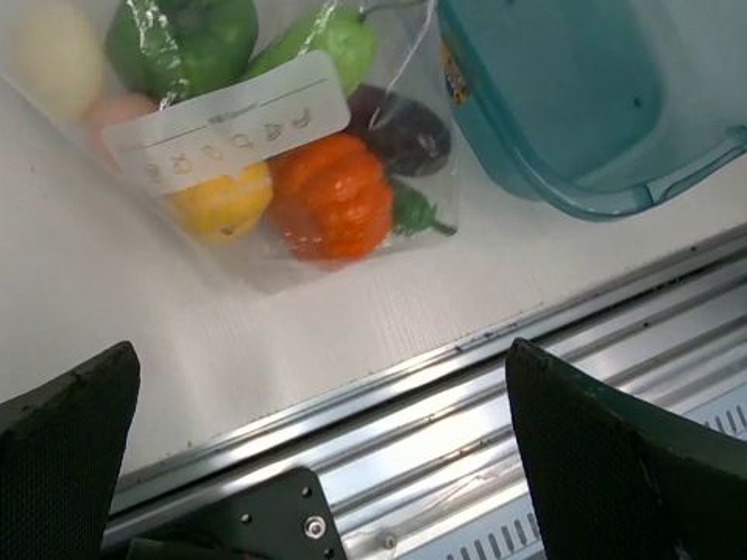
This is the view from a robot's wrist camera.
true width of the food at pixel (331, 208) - 6.6 centimeters
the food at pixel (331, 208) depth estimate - 32.1 centimeters
